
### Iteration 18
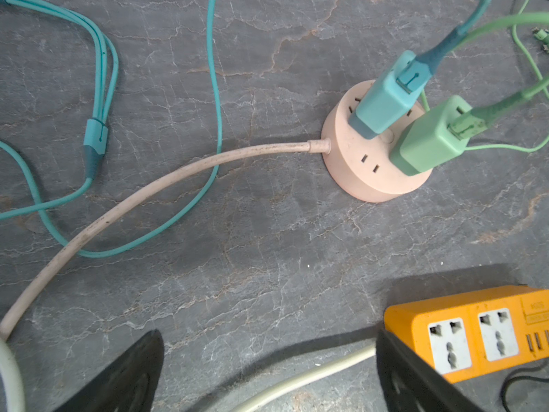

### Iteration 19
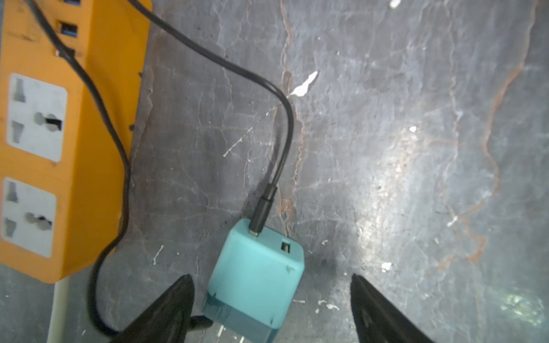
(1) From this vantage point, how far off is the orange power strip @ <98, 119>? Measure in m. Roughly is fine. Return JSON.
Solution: {"value_m": 0.10}
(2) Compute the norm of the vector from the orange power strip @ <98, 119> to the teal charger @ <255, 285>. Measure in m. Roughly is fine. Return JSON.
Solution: {"value_m": 0.11}
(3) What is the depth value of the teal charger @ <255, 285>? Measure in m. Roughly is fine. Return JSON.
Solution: {"value_m": 0.09}
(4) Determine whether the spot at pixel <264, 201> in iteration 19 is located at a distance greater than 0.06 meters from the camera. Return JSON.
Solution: {"value": true}
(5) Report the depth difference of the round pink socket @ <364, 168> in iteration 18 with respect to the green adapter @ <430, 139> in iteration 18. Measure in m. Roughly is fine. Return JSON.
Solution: {"value_m": 0.03}
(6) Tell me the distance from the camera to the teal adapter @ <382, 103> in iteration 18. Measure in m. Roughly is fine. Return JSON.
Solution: {"value_m": 0.16}
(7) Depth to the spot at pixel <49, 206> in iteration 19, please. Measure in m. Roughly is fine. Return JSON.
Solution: {"value_m": 0.10}
